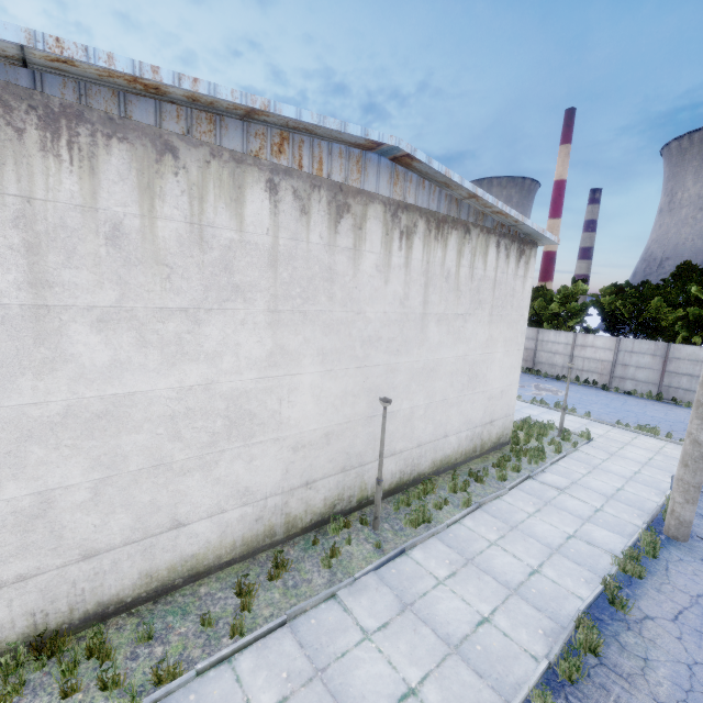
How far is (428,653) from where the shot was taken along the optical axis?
18.9 ft

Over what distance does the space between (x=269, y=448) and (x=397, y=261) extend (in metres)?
5.35

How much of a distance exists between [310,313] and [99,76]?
468 centimetres

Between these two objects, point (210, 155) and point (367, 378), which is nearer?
point (210, 155)

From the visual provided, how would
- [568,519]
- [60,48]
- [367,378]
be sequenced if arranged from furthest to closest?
1. [568,519]
2. [367,378]
3. [60,48]

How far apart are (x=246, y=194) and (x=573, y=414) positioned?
19489 mm

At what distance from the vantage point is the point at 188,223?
5750 millimetres

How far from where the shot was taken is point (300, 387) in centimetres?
763

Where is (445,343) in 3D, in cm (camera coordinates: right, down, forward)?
(283, -25, 1059)

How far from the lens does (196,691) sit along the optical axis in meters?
5.02

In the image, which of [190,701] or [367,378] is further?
[367,378]

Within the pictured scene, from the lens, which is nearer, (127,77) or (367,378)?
(127,77)

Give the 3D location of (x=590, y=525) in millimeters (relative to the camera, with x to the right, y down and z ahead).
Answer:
(6351, 4628, 9344)

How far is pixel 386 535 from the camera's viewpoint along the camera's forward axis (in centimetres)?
851

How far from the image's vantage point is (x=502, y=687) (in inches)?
209

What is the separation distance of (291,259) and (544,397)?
2071 centimetres

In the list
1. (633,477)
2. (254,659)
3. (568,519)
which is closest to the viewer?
(254,659)

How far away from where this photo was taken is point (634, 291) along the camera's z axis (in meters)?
28.2

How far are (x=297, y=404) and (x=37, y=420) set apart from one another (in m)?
4.22

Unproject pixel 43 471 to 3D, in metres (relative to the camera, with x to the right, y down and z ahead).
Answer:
(-4.48, 1.75, 5.11)

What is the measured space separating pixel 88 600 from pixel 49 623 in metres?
0.51

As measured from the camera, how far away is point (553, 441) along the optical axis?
14.5 metres

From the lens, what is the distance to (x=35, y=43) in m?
3.96
